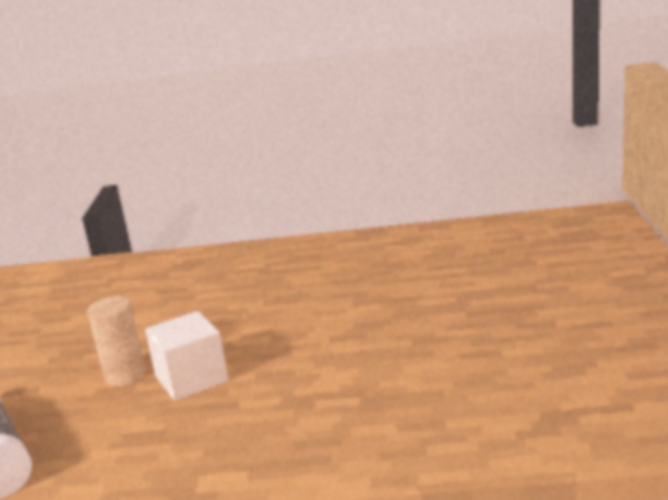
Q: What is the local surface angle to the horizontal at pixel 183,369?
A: 90 deg
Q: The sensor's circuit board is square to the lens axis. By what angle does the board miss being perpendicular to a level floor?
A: 24 deg
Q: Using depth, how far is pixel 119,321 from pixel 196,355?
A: 0.09m
